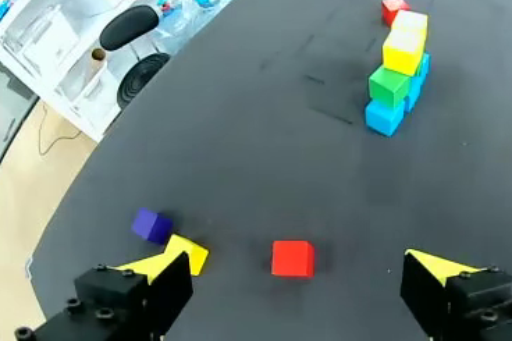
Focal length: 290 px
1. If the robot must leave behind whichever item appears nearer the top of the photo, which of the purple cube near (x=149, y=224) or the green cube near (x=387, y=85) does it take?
the purple cube
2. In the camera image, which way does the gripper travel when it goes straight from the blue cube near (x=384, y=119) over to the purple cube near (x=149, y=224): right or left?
left
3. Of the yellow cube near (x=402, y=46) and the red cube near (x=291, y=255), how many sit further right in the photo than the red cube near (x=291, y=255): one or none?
one
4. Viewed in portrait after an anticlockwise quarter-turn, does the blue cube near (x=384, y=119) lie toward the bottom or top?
top
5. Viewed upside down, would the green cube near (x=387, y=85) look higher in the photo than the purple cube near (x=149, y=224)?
no
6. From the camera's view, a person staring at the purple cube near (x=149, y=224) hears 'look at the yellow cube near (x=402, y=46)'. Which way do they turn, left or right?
right
